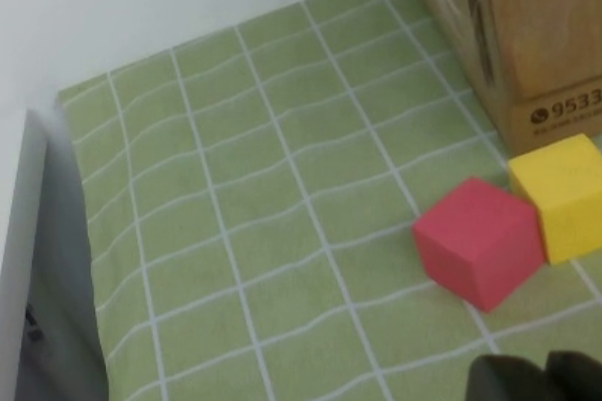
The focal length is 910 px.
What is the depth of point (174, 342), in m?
0.49
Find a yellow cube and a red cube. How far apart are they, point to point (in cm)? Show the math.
Yellow cube: pixel (572, 198), depth ≈ 41.2 cm
Red cube: pixel (475, 244), depth ≈ 41.2 cm
Difference in the image plane ≈ 4.7 cm
Depth difference = 41.2 - 41.2 = 0.0 cm
Total distance = sqrt(difference in the image plane^2 + depth difference^2) = sqrt(4.7^2 + 0.0^2) = 4.7 cm
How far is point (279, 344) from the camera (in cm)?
46.1
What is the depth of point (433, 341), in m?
0.43
